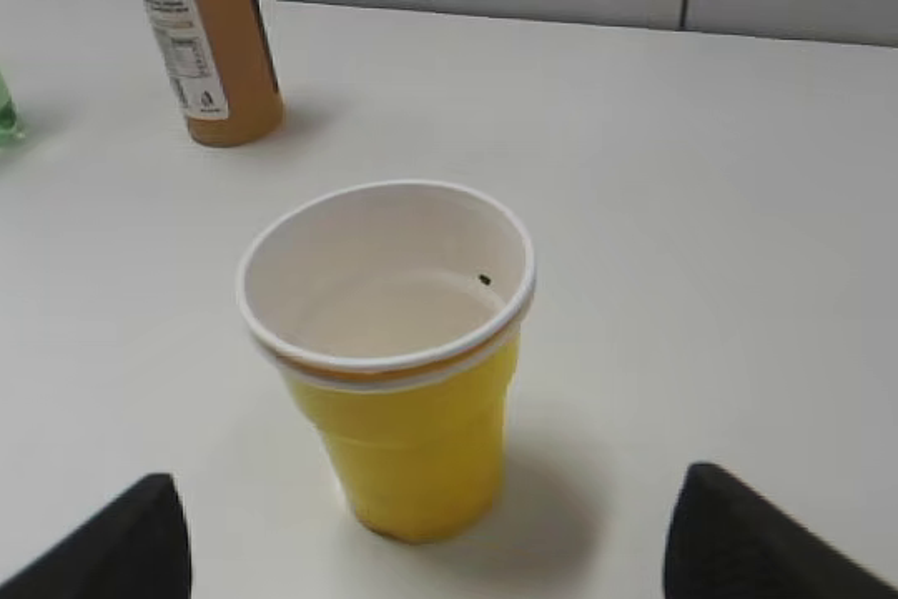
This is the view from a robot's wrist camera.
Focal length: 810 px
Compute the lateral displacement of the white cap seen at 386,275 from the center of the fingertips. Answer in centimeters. left 1.0 cm
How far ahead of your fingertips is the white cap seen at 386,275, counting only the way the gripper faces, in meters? 0.117 m
